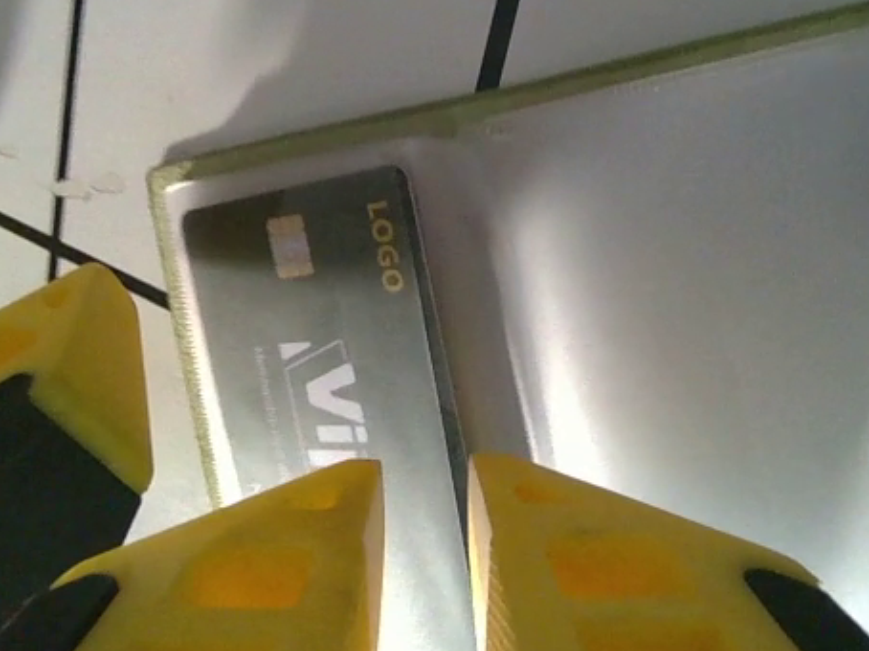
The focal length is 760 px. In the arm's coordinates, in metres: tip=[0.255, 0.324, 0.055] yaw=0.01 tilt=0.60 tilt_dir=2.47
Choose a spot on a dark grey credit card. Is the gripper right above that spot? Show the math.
Dark grey credit card: pixel (314, 326)
Where the gripper would land: (535, 395)
Gap right in the picture ≈ -0.039 m
Gap up in the picture ≈ 0.010 m
Picture right, in the arm's axes = (cos(yaw), sin(yaw)) = (cos(0.01), sin(0.01)) = (1.000, 0.010)
Picture up, in the arm's axes = (-sin(yaw), cos(yaw)) = (-0.010, 1.000)
Move = gap right × picture right + gap up × picture up = -0.039 × (1.000, 0.010) + 0.010 × (-0.010, 1.000) = (-0.039, 0.010) m
Goal = tip + move = (0.255, 0.324) + (-0.039, 0.010) = (0.216, 0.334) m
Length of the move = √((-0.039)² + 0.010²) = 0.040 m
Lined up (within 0.02 m)? 0.040 ≥ 0.02, so no
